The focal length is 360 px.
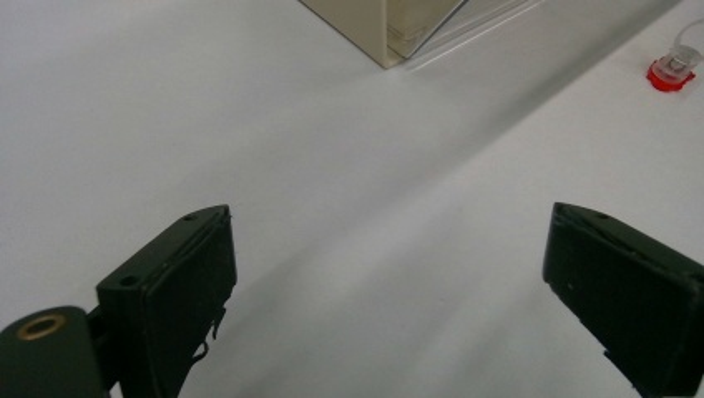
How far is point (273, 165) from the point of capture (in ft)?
0.493

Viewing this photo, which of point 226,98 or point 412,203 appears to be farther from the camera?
point 226,98

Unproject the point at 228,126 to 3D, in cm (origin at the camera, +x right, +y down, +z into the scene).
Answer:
(-5.5, -3.2, 16.0)

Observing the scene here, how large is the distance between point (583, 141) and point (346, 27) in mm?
131

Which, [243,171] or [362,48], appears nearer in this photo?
[243,171]

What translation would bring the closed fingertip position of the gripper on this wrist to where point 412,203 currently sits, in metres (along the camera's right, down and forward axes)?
(0.015, -0.006, 0.031)

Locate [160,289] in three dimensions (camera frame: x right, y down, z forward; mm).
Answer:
(-33, 15, 61)

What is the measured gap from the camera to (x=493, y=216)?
14.3 cm

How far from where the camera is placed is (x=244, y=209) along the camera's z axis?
13.8 centimetres

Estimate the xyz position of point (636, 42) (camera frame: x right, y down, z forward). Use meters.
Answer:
(0.171, -0.094, 0.215)

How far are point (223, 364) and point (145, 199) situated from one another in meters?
0.070

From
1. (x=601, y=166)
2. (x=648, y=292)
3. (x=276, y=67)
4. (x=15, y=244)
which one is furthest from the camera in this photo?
(x=276, y=67)

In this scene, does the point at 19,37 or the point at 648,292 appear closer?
the point at 648,292

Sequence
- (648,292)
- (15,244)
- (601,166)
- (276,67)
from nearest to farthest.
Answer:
(648,292), (15,244), (601,166), (276,67)

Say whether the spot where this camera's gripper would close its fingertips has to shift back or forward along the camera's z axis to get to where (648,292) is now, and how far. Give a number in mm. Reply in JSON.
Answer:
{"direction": "back", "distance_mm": 55}

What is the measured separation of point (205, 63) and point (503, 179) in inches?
6.05

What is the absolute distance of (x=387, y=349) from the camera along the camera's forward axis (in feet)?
0.376

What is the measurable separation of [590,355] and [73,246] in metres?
0.180

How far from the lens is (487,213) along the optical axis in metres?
0.144

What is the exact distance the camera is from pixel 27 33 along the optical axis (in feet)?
0.605

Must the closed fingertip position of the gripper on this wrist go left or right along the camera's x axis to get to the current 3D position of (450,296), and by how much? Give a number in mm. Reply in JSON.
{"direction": "right", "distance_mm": 25}

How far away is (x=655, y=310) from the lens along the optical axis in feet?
0.190

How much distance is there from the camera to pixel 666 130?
176mm

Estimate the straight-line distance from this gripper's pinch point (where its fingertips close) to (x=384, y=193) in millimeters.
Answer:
34

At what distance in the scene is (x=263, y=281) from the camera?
124 millimetres

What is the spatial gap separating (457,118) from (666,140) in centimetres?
10.2

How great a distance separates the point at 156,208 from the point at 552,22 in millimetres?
242
